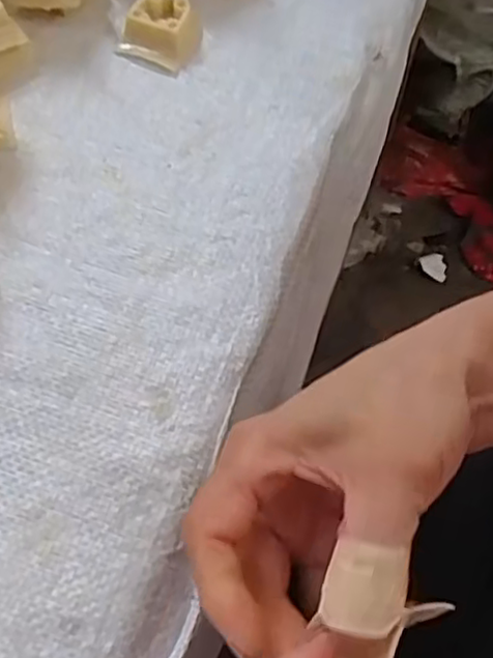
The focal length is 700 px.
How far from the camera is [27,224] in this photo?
0.343 m

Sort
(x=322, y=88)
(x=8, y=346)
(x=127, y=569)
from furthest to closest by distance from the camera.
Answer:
(x=322, y=88), (x=8, y=346), (x=127, y=569)

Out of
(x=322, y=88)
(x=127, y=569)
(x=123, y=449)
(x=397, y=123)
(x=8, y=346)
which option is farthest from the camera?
(x=397, y=123)

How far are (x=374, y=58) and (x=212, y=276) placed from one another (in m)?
0.185

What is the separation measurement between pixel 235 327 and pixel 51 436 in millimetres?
92

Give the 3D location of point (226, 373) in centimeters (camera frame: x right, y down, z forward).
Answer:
(-0.9, 2.0, 30.0)

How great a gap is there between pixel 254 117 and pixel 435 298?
0.880 m

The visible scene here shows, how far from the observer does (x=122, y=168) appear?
36.3 cm

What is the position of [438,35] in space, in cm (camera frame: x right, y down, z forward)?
(28.4, -42.3, 109.2)

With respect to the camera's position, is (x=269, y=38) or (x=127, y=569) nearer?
(x=127, y=569)

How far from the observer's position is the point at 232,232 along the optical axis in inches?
13.39

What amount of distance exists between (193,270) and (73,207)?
70 millimetres

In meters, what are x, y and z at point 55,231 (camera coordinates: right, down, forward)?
(-0.090, -0.044, 0.342)

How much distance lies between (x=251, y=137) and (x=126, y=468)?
0.191 metres

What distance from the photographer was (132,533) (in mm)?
258

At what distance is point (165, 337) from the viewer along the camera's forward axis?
30.9cm

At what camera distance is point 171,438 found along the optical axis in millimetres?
281

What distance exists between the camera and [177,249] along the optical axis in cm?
33.6

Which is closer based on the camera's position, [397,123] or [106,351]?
[106,351]

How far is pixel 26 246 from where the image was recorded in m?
0.336

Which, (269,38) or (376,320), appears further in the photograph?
(376,320)

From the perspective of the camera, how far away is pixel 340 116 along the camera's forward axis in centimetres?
38.6

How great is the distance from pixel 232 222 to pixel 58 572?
0.590ft
